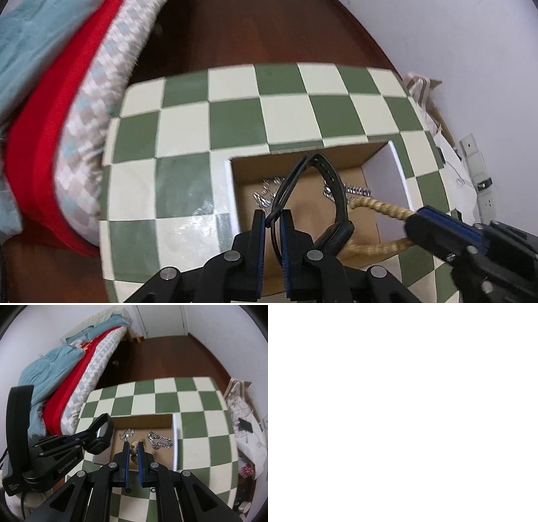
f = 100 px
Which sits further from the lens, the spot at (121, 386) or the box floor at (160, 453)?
spot at (121, 386)
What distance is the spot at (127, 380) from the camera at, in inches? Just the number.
44.1
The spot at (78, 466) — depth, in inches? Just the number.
11.6
